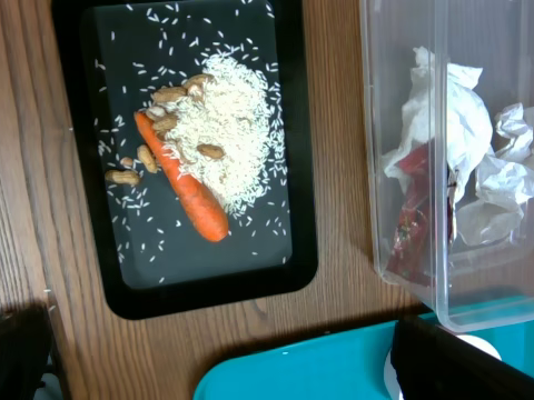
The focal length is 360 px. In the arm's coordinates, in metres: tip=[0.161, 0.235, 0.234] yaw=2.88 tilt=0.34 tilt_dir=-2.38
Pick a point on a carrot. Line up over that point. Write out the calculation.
Carrot: at (205, 212)
Where the gripper would land: (174, 195)
Offset right in the image ≈ 0.025 m
Offset up in the image ≈ -0.013 m
Image right, in the arm's axes = (cos(yaw), sin(yaw)) = (cos(2.88), sin(2.88)) = (-0.966, 0.259)
Image up, in the arm's axes = (-sin(yaw), cos(yaw)) = (-0.259, -0.966)
Move = offset right · image right + offset up · image up = 0.025 · (-0.966, 0.259) + (-0.013) · (-0.259, -0.966) = (-0.021, 0.019) m
Target = tip + move = (0.161, 0.235) + (-0.021, 0.019) = (0.140, 0.254) m
Length of the move = √((-0.021)² + 0.019²) = 0.028 m
Lined up before the move (within 0.02 m)? 0.028 ≥ 0.02, so no
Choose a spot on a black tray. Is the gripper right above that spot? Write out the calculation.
Black tray: at (203, 273)
Where the gripper would land: (174, 195)
Offset right in the image ≈ 0.026 m
Offset up in the image ≈ -0.077 m
Image right, in the arm's axes = (cos(yaw), sin(yaw)) = (cos(2.88), sin(2.88)) = (-0.966, 0.259)
Image up, in the arm's axes = (-sin(yaw), cos(yaw)) = (-0.259, -0.966)
Move = offset right · image right + offset up · image up = 0.026 · (-0.966, 0.259) + (-0.077) · (-0.259, -0.966) = (-0.005, 0.081) m
Target = tip + move = (0.161, 0.235) + (-0.005, 0.081) = (0.156, 0.316) m
Length of the move = √((-0.005)² + 0.081²) = 0.081 m
Lined up (within 0.02 m)? 0.081 ≥ 0.02, so no
